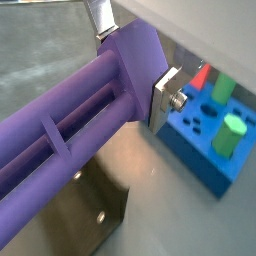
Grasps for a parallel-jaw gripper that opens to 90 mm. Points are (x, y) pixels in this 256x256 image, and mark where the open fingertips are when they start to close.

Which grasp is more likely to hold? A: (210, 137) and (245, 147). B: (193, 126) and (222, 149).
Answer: A

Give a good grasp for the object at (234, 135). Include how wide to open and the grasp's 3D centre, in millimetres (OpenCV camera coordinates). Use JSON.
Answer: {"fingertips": [[212, 128], [242, 150]], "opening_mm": 60, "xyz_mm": [200, 16, 305]}

